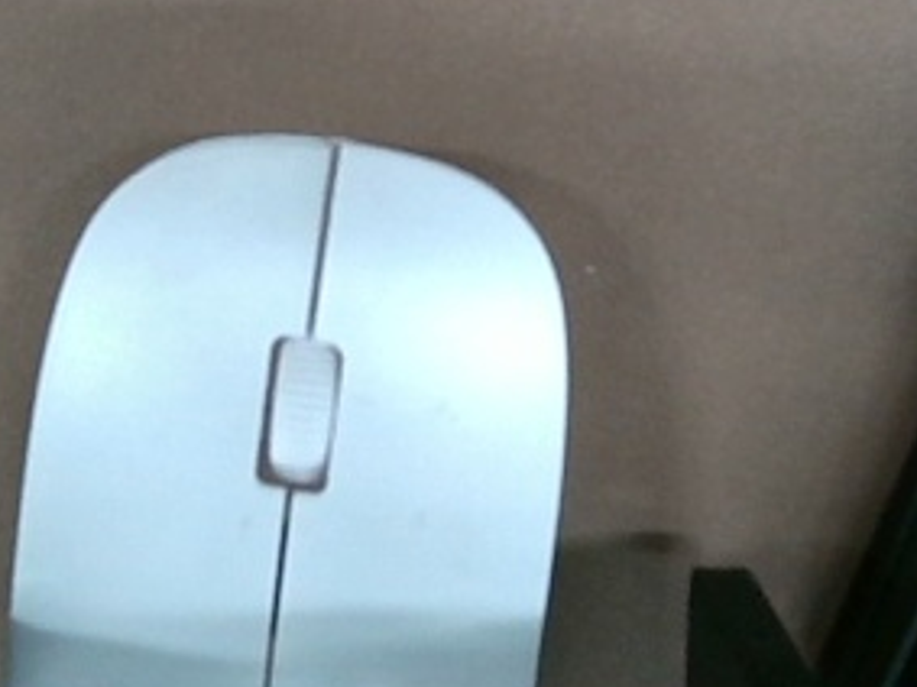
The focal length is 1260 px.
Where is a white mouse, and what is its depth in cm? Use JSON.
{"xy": [296, 452], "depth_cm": 12.8}
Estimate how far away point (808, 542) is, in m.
0.153
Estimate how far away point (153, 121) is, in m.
0.145
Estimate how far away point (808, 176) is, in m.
0.146
